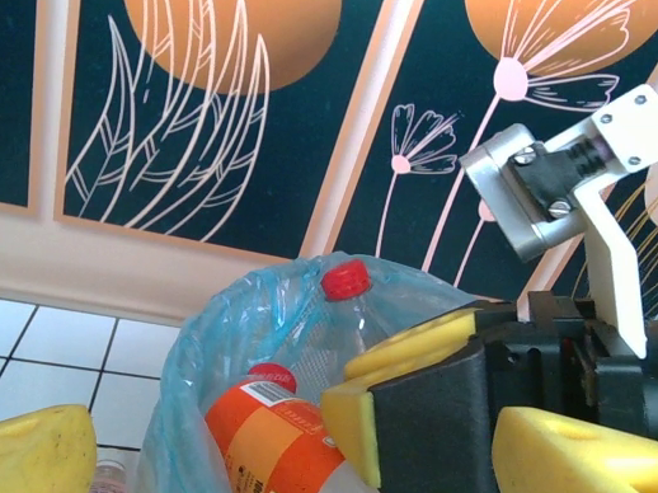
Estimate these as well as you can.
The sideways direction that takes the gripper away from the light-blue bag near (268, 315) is right.
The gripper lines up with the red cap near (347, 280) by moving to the right.
